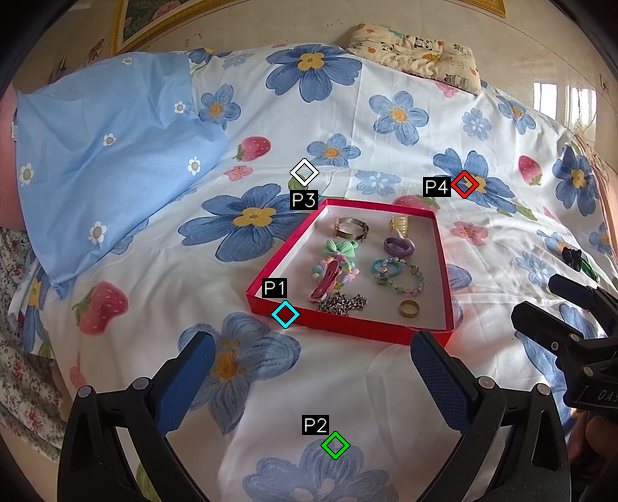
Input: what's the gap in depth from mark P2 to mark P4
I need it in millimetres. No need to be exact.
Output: 453 mm.
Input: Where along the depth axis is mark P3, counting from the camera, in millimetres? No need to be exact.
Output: 648 mm.
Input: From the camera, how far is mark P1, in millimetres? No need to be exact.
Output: 263 mm.
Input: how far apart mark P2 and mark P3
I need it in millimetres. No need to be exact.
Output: 640 mm.
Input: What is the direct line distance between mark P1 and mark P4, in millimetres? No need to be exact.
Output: 671 mm.
